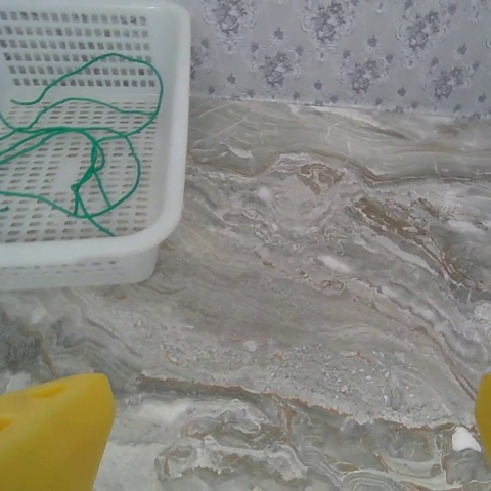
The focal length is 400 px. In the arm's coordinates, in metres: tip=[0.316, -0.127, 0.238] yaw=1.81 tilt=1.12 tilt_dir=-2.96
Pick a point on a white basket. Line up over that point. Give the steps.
White basket: pixel (31, 246)
Where the gripper would land: below the picture
Offset right in the picture ~ -0.148 m
Offset up in the picture ~ 0.122 m
Picture right, in the arm's axes = (cos(yaw), sin(yaw)) = (cos(1.81), sin(1.81)) = (-0.237, 0.972)
Picture up, in the arm's axes = (-sin(yaw), cos(yaw)) = (-0.972, -0.237)
Move = offset right * picture right + offset up * picture up = -0.148 * (-0.237, 0.972) + 0.122 * (-0.972, -0.237) = (-0.084, -0.173) m
New position = tip + move = (0.316, -0.127) + (-0.084, -0.173) = (0.232, -0.300) m
Distance to move = sqrt((-0.084)**2 + (-0.173)**2) = 0.192 m
Lined up to begin with (within 0.02 m)? 0.192 >= 0.02, so no
